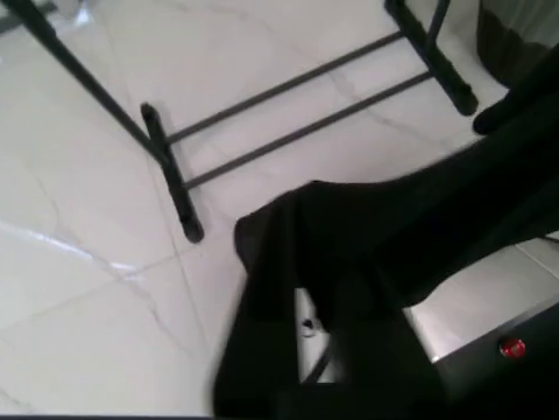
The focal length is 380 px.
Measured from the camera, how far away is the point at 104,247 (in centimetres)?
91.2

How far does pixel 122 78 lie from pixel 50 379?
80.5 centimetres

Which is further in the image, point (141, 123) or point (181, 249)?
point (141, 123)

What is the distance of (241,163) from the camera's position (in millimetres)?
942

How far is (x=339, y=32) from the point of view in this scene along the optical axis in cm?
105.0

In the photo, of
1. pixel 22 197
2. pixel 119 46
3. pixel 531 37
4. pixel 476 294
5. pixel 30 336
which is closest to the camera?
pixel 476 294

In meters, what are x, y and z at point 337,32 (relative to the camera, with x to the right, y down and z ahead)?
(0.161, -0.495, 1.049)

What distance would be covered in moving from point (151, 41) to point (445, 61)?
822 millimetres

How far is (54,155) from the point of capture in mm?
1015

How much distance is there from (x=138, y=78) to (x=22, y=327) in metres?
0.715

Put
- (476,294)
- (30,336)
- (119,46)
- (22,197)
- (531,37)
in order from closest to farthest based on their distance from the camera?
(476,294) < (531,37) < (30,336) < (22,197) < (119,46)

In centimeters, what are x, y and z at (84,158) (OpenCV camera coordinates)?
(-52.8, -14.0, 100.4)

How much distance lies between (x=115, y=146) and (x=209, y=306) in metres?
0.509

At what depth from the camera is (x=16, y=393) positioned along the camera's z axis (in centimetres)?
81.4

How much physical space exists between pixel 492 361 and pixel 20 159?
118.4 cm

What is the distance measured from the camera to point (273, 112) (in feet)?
3.236

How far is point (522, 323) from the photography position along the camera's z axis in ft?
1.739

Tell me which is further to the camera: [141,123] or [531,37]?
[141,123]

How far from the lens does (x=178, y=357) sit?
80.8cm

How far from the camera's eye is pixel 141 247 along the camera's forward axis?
902 mm

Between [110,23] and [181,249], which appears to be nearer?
[181,249]

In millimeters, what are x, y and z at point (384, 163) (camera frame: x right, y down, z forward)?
(252, -110, 907)

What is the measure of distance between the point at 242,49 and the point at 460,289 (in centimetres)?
85.1
